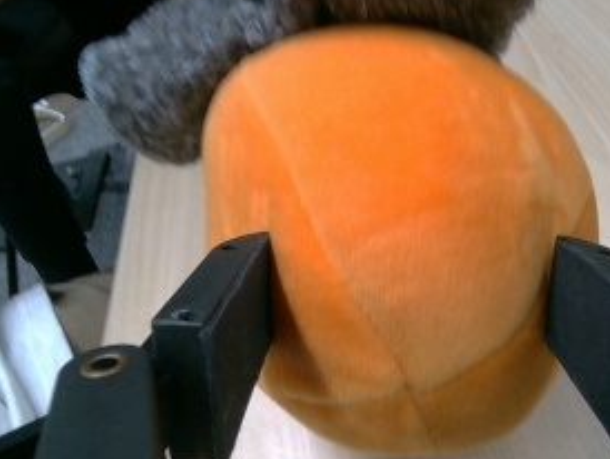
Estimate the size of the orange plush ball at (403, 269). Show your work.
Real span ≈ 10.4 cm
Endpoints: (391, 27), (413, 452)
Span in pixels = √((413 − 391)² + (452 − 27)²) = 426 px
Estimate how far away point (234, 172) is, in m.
0.101
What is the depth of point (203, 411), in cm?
6.7
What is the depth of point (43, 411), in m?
0.276
